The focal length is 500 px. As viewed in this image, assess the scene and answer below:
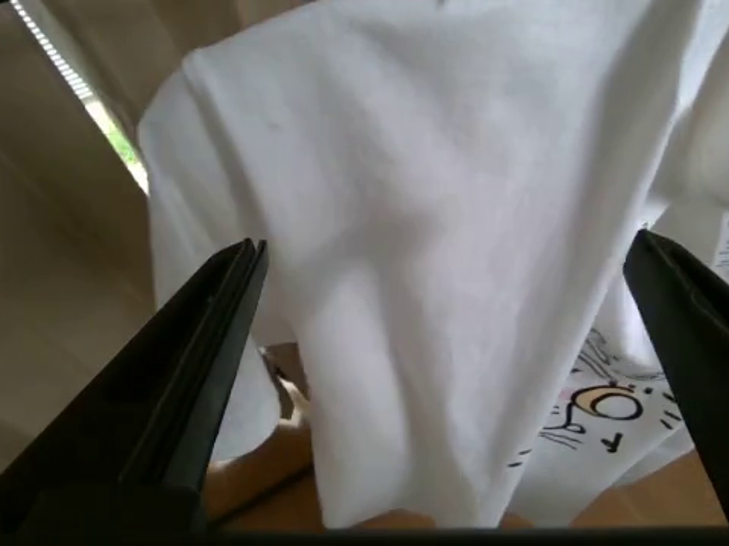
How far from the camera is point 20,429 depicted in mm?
1025

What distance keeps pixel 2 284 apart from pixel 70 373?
0.831ft

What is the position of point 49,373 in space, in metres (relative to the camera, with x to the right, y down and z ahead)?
(-0.575, 0.186, 0.956)

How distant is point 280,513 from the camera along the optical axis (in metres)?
1.280

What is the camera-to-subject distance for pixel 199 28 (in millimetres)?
660

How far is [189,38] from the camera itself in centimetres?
65.9

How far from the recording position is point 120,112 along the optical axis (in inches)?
27.06

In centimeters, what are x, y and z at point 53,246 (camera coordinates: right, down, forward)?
(-46.8, -4.0, 79.0)

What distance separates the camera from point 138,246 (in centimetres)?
86.3

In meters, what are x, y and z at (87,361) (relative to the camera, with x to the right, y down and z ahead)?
(-0.522, 0.169, 0.982)

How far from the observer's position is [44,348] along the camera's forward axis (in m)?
0.908

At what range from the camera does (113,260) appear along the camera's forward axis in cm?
86.3

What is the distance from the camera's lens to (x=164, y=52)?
654 mm
